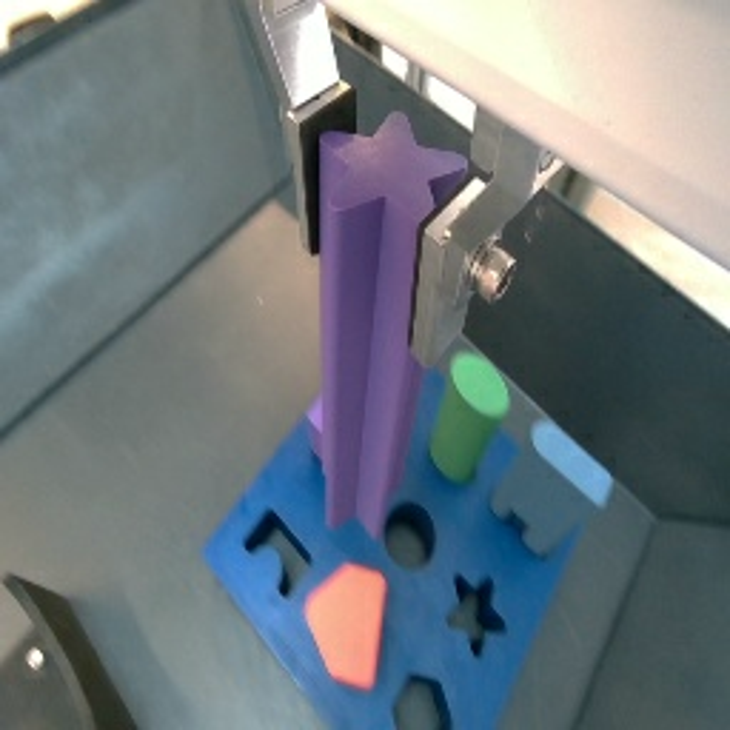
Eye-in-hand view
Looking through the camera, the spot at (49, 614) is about 0.338 metres away.
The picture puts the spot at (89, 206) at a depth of 0.469 metres.
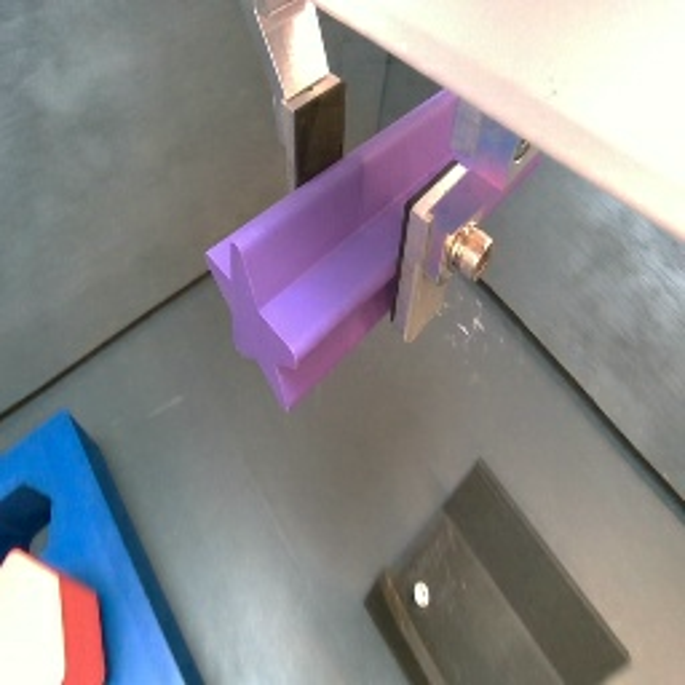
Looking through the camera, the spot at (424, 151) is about 0.148 metres away.
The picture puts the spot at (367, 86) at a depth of 0.440 metres.
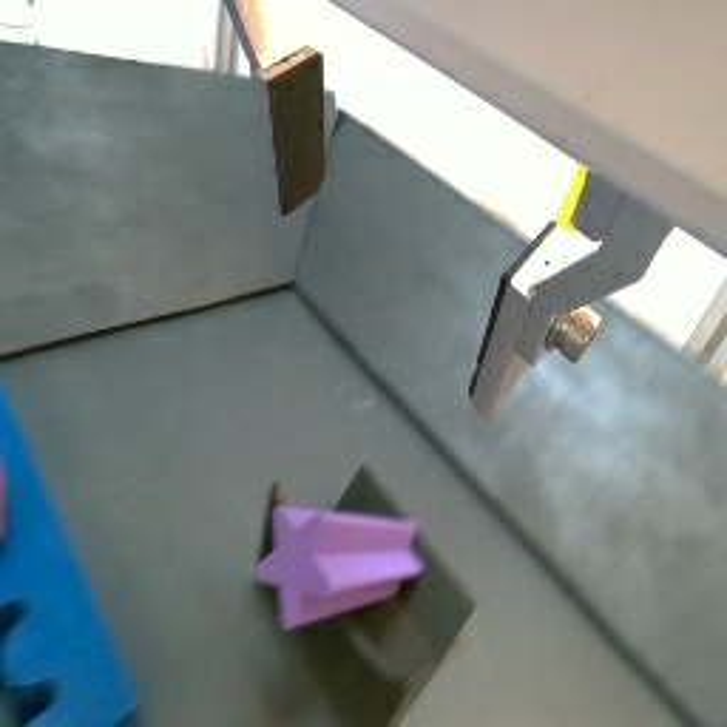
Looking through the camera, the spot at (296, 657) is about 0.297 metres away.
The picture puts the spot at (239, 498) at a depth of 0.365 metres.
